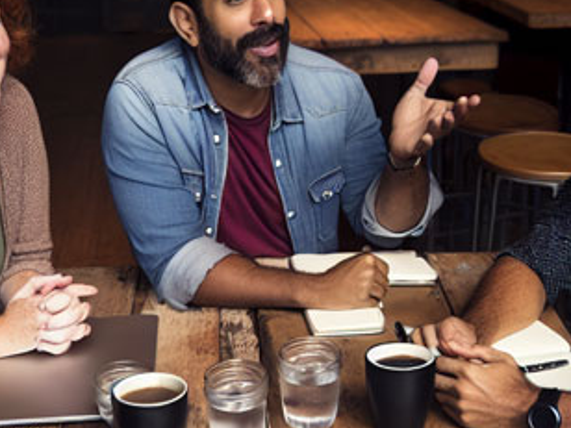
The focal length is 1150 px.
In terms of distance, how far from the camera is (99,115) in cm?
631

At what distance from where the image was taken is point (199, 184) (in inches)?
94.5

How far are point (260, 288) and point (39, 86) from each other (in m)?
5.30

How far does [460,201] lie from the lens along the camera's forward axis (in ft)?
15.7

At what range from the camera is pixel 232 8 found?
92.4 inches

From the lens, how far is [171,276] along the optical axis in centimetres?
193

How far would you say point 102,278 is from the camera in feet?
6.57

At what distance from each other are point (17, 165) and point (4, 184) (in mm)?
45

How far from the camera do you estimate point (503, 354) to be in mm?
1530

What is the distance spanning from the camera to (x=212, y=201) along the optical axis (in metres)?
2.41

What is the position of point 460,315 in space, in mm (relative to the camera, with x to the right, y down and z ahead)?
(277, 162, 1801)

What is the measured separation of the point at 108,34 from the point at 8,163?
6173 mm

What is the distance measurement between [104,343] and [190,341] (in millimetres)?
126

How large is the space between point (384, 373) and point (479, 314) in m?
0.46

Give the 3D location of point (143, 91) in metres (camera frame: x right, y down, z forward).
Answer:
(-0.28, -0.24, 2.31)

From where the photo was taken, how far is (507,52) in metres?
5.31

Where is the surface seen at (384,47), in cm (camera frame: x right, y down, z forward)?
(34, -57, 401)
